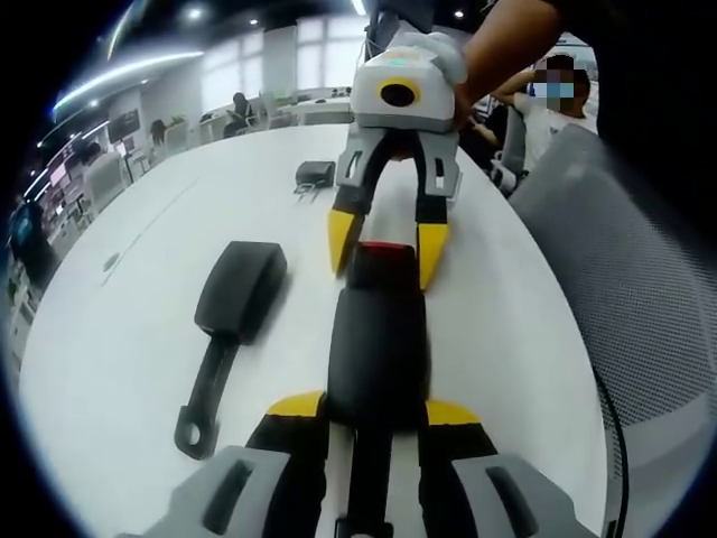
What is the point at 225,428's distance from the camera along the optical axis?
0.335ft

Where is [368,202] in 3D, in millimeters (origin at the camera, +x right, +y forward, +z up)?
(-1, 188, 72)

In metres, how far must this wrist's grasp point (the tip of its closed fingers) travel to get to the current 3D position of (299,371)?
0.049

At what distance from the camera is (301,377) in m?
0.130

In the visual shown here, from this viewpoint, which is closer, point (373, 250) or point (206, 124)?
point (373, 250)

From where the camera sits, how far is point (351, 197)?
0.179 metres

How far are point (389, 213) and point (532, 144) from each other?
932mm

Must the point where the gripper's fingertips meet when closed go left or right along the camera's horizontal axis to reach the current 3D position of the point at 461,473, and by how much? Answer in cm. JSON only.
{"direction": "right", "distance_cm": 2.3}

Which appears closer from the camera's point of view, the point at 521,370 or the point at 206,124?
the point at 521,370

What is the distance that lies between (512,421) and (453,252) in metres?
0.154

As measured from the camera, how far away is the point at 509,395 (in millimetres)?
123

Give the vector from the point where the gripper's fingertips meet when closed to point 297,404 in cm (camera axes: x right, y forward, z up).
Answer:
(-3.5, -2.1, 0.7)

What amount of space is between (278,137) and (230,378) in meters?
0.680

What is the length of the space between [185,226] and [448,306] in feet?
1.056

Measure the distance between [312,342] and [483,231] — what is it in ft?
0.705

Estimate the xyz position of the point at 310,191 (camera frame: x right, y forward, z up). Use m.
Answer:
(-0.075, 0.284, 0.127)

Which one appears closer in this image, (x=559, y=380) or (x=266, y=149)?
(x=559, y=380)

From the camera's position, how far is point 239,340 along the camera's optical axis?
0.441ft

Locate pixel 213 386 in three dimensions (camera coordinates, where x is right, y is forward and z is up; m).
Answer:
(-0.097, 0.116, -0.060)

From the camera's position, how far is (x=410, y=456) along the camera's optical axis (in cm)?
10.1

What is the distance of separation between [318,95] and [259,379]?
15.267ft

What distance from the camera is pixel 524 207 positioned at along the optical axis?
0.924ft

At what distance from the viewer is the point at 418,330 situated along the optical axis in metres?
0.119

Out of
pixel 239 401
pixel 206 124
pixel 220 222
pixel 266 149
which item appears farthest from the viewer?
pixel 206 124

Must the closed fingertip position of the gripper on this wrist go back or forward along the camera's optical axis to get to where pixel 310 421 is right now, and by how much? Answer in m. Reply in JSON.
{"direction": "back", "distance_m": 0.034}

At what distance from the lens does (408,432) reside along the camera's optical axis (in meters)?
0.111

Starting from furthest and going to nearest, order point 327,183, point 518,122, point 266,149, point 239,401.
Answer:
point 518,122, point 266,149, point 327,183, point 239,401
